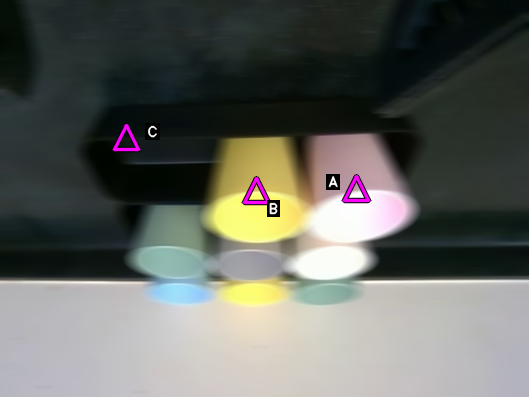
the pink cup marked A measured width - 6.6 centimeters
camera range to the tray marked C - 26.5 centimeters
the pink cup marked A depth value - 23.7 centimeters
